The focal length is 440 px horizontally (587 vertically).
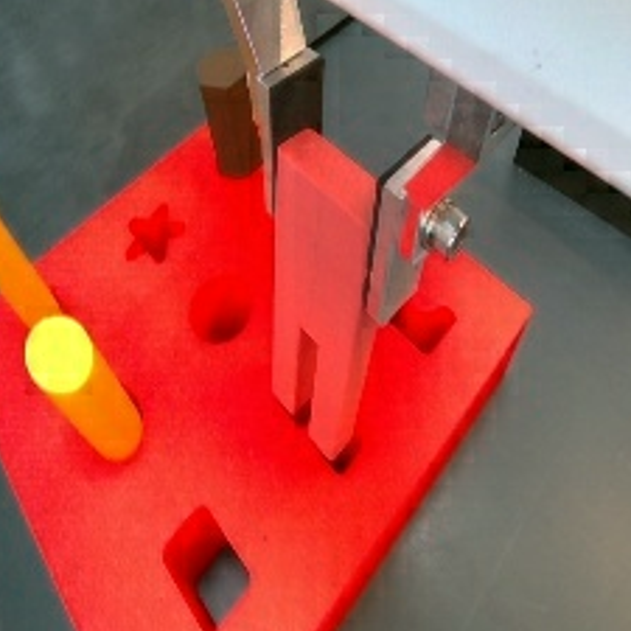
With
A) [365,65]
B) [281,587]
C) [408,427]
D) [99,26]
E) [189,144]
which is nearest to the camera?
[281,587]

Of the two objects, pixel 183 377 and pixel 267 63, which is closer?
pixel 267 63

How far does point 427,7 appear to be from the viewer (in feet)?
0.24

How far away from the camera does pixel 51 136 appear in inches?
12.98

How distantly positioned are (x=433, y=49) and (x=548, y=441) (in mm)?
224

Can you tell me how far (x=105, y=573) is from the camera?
18.3 cm

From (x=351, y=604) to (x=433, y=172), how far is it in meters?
0.17

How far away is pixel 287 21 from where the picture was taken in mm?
124

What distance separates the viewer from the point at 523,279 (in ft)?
0.98

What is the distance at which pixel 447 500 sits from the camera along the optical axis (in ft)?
0.78

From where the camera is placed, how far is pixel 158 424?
0.697 feet

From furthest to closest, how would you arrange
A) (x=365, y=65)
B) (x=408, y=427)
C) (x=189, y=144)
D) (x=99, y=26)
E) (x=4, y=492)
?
(x=365, y=65) > (x=99, y=26) > (x=189, y=144) > (x=4, y=492) > (x=408, y=427)

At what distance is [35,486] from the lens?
20.2 cm

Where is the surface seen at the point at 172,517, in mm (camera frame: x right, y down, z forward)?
(-64, 67, 192)

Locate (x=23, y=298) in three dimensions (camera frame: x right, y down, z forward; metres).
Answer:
(-0.138, -0.006, 0.205)

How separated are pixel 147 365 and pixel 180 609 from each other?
0.309 feet

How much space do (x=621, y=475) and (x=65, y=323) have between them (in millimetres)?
283

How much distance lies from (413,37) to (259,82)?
60mm

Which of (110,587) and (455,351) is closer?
(110,587)

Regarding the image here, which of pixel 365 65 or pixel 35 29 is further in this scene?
pixel 365 65

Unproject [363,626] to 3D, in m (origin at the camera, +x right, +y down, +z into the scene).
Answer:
(0.023, 0.115, 0.212)

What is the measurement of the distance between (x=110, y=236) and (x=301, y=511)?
6.97 inches

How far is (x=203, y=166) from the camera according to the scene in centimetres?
29.3
